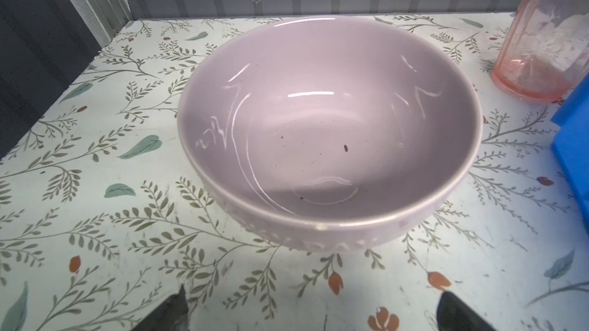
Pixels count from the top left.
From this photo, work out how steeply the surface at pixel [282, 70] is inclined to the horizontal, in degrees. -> 61 degrees
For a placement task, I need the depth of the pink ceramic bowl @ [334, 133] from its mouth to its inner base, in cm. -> 6.6 centimetres
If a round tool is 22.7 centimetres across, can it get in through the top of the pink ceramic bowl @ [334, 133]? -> No
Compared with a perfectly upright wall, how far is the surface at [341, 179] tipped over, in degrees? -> 82 degrees
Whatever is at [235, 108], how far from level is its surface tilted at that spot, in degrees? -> 70 degrees
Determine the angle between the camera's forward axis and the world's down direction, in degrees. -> 38 degrees
